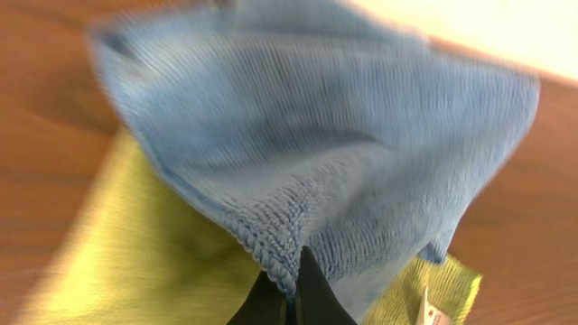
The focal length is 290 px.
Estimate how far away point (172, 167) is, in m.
0.137
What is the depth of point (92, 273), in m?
0.116
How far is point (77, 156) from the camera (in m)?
0.125
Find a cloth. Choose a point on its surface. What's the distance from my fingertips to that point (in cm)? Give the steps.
Where the fingertips would meet: at (285, 268), depth ≈ 9.5 cm
Cloth: at (330, 134), depth ≈ 17.7 cm
Ahead = object depth − fingertip depth = 17.7 − 9.5 = 8.2 cm
Right of the fingertips ≈ 2.7 cm
Down from the fingertips ≈ -5.1 cm
Total distance = √(ahead² + right² + down²) = √(8.2² + 2.7² + (-5.1)²) = 10.0 cm
